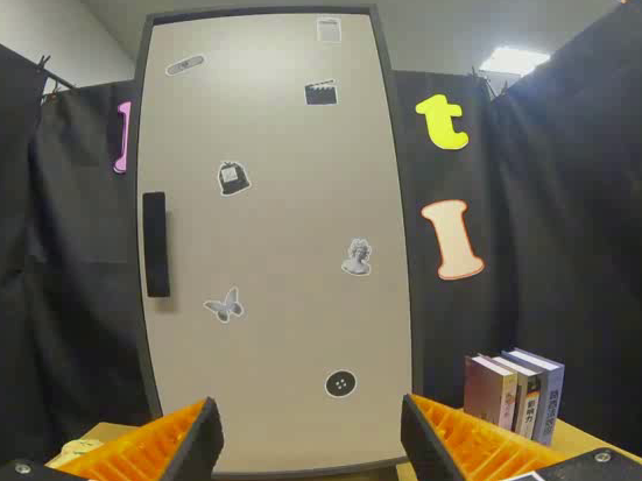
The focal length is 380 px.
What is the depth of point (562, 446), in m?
0.492
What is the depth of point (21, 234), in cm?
101.6
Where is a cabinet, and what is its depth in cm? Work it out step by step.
Position in the image: (275, 250)
Edges: (139, 254), (405, 241)
Apparent size = sqrt((405 - 139)^2 + (254 - 241)^2) = 266 px
Actual size ≈ 31.8 cm
Distance = focal length * actual size / apparent size = 380 * 31.8 / 266 = 45.4 cm
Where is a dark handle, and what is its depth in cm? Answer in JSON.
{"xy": [155, 243], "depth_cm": 41.2}
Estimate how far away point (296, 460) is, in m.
0.425
